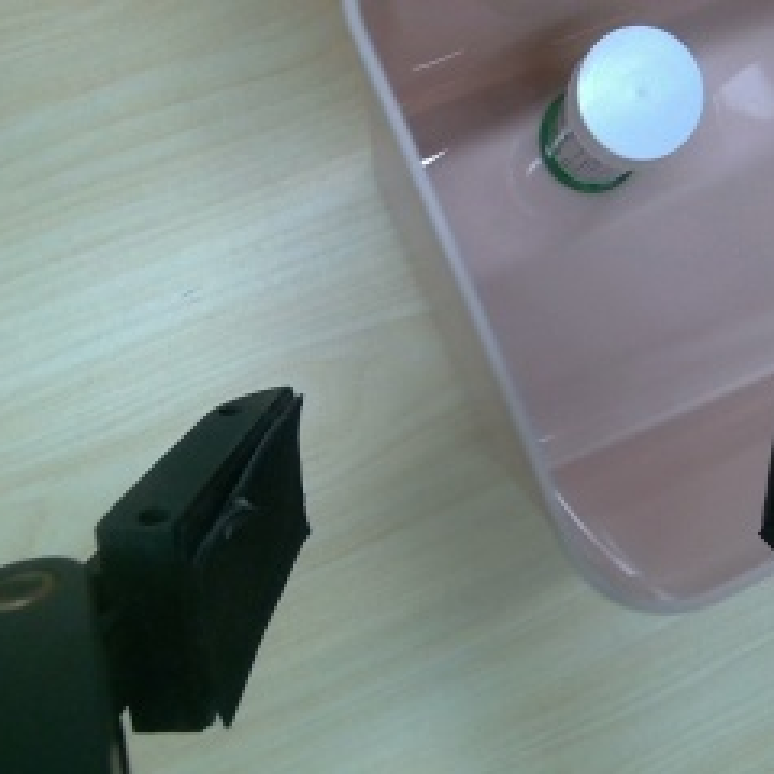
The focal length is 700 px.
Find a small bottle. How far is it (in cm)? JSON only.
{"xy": [620, 120], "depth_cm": 20.8}
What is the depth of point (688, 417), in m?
0.275
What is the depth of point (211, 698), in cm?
7.1
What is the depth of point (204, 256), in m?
0.249
